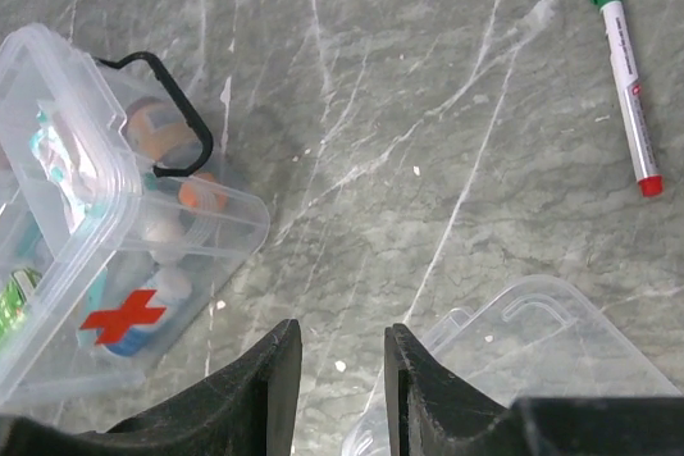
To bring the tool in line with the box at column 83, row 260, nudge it left.
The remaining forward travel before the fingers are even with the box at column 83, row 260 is 8.8 centimeters.
